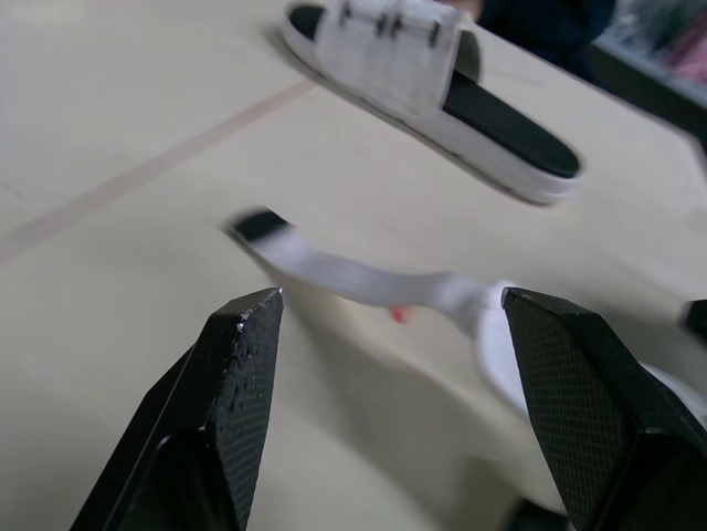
Question: How far is pixel <241, 358> from where the picture was taken? [centimeters]
Answer: About 7.1cm.

Question: Find a strap and give the pixel. If something is missing from the image, reply not visible.
Answer: <365, 278>

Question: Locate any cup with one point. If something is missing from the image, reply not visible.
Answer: not visible

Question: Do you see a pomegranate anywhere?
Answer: No.

